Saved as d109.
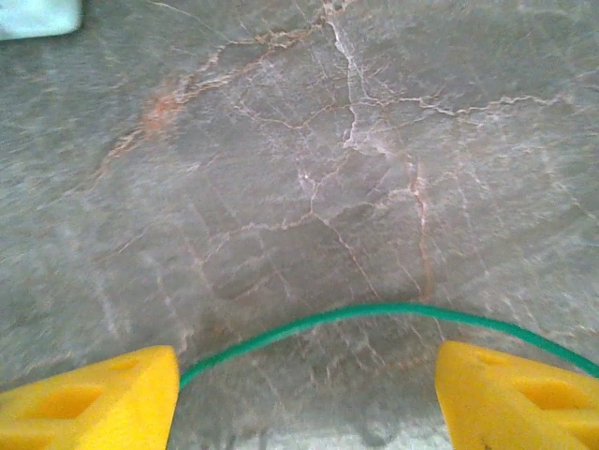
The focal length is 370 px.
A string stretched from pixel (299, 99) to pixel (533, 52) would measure 2.8 inches.
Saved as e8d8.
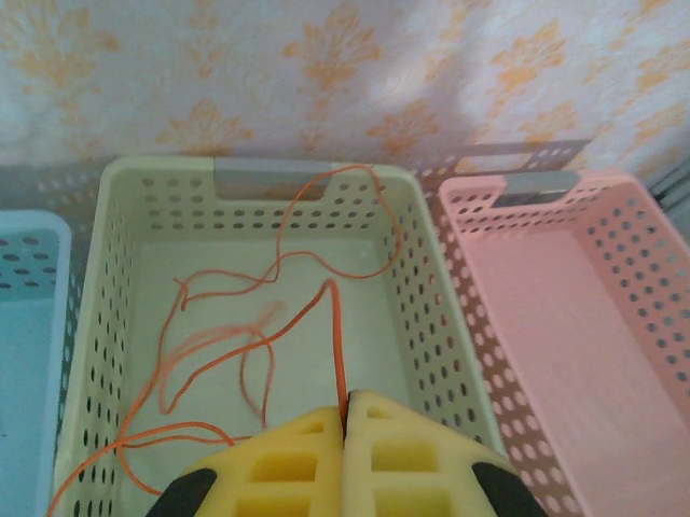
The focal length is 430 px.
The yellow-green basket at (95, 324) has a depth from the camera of 8.4 inches.
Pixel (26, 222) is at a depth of 8.9 inches.
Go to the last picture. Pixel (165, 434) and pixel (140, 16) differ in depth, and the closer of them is pixel (140, 16).
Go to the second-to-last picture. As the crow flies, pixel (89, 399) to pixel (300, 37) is 4.3 inches.
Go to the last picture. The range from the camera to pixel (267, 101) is 10.2 inches.
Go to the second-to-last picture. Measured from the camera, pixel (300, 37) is 4.5 inches away.
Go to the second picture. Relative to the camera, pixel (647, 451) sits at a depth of 13.2 inches.
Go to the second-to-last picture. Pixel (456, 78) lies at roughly 4.3 inches from the camera.
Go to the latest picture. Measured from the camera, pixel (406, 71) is 10.6 inches away.
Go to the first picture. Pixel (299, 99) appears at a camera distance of 4.5 inches.
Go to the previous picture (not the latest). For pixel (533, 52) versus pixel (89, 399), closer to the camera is pixel (89, 399).
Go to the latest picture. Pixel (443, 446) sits 2.6 inches from the camera.
